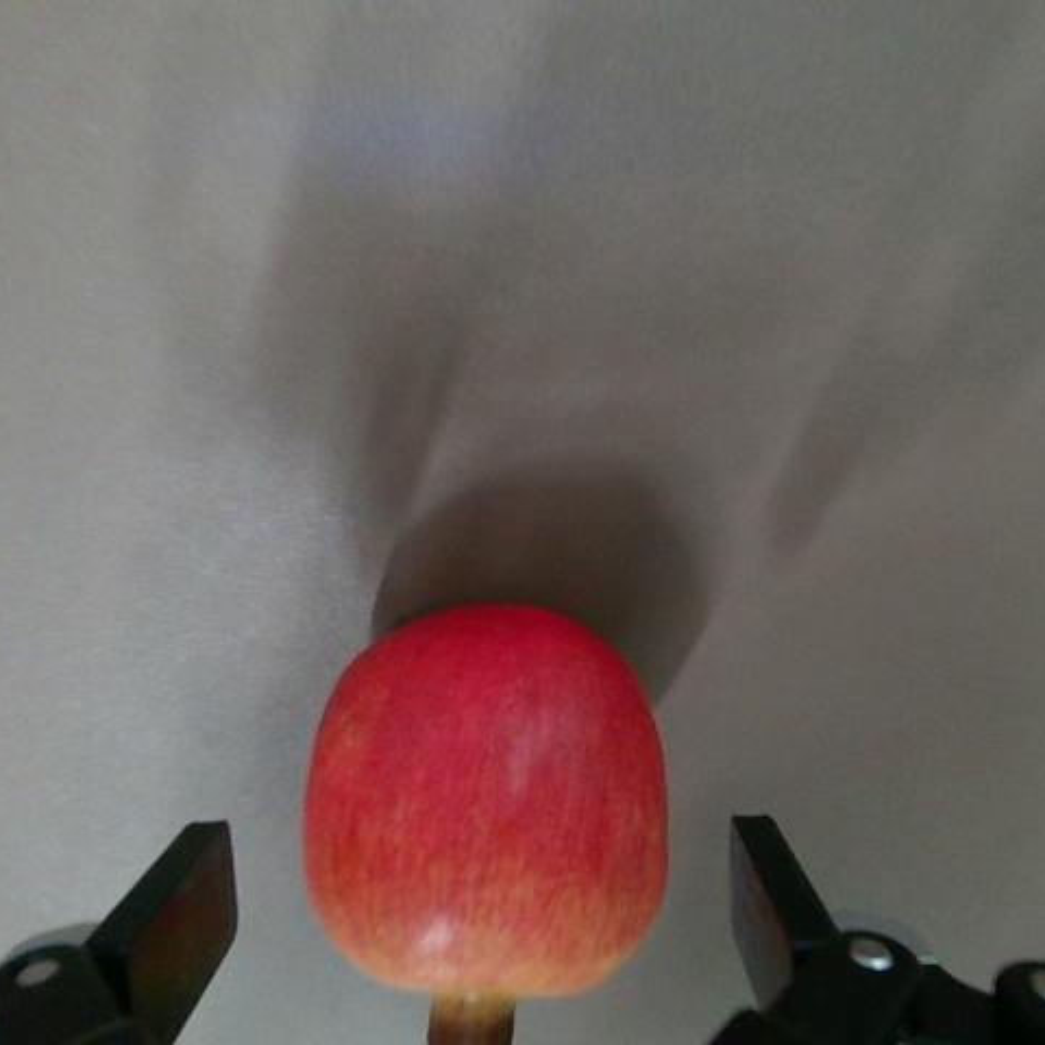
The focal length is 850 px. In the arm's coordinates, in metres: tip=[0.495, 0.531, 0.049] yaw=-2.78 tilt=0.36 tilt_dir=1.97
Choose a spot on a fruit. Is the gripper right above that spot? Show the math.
Fruit: at (486, 800)
Going straight down, the gripper lands at: (482, 832)
Gap right in the image ≈ 0.001 m
Gap up in the image ≈ 0.023 m
Image right, in the arm's axes = (cos(yaw), sin(yaw)) = (cos(-2.78), sin(-2.78)) = (-0.935, -0.354)
Image up, in the arm's axes = (-sin(yaw), cos(yaw)) = (0.354, -0.935)
Move = gap right × image right + gap up × image up = 0.001 × (-0.935, -0.354) + 0.023 × (0.354, -0.935) = (0.007, -0.022) m
Target = tip + move = (0.495, 0.531) + (0.007, -0.022) = (0.502, 0.509) m
Length of the move = √(0.007² + (-0.022)²) = 0.023 m
Lined up (within 0.02 m)? 0.023 ≥ 0.02, so no
